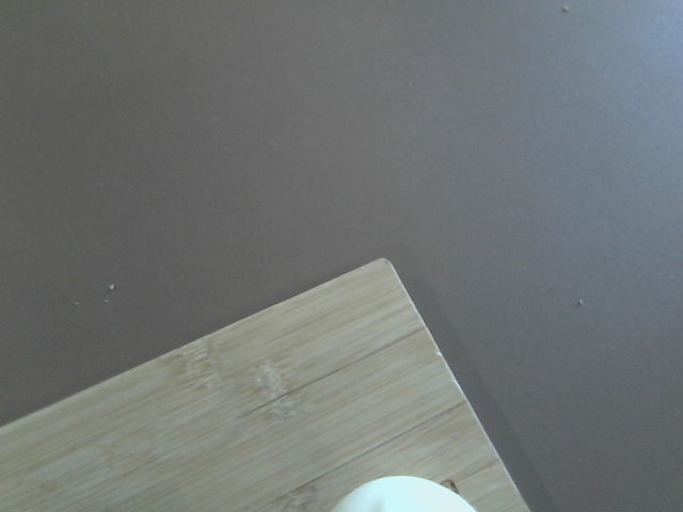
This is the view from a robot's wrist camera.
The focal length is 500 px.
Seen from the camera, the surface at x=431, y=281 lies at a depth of 20.9 centimetres.
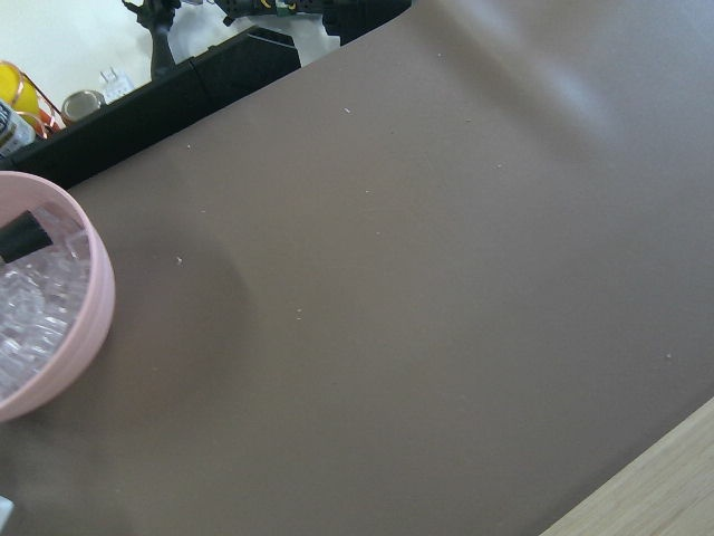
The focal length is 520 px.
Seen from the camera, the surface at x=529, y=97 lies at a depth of 51.2 centimetres.
